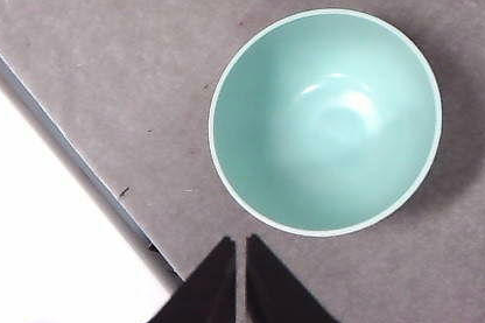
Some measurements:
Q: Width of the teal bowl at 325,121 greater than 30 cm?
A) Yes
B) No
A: B
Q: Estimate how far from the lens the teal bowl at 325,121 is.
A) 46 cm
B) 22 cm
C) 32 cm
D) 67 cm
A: C
